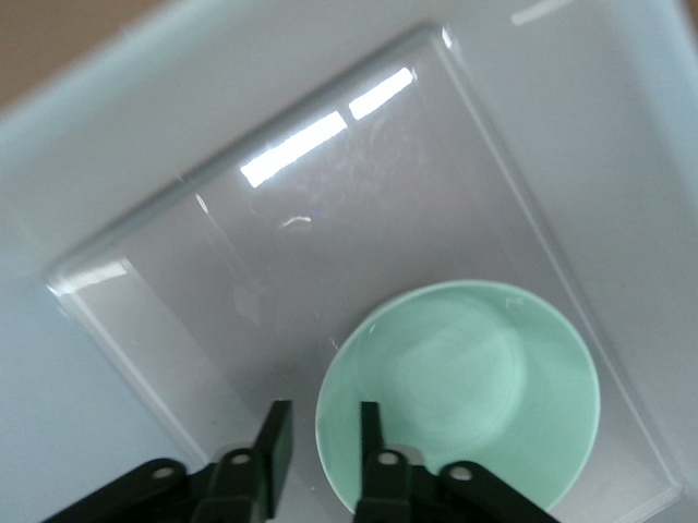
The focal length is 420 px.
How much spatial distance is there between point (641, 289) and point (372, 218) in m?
0.146

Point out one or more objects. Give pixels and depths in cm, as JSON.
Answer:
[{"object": "bowl", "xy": [469, 404], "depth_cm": 21.5}]

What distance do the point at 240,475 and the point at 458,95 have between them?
174mm

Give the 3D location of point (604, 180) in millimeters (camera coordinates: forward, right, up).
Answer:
(205, 124, 42)

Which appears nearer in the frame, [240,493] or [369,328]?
[240,493]

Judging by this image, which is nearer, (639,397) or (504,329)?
(504,329)

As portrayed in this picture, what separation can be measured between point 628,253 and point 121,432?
0.269m

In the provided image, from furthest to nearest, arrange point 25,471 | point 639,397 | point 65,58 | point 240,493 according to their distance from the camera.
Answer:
point 639,397, point 25,471, point 65,58, point 240,493

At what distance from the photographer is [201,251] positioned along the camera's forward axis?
0.643 ft

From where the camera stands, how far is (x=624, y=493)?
23.6cm

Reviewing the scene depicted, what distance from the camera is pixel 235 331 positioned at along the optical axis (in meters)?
0.204

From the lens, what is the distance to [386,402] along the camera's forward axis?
21.7 cm

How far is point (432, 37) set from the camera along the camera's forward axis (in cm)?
18.6

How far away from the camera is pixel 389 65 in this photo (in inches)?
7.37

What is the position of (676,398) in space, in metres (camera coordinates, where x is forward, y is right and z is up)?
(0.230, 0.178, -0.072)

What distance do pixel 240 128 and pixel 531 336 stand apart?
16.5 cm

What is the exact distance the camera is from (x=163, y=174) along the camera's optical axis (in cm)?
18.7

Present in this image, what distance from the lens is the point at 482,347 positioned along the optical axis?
0.209 m
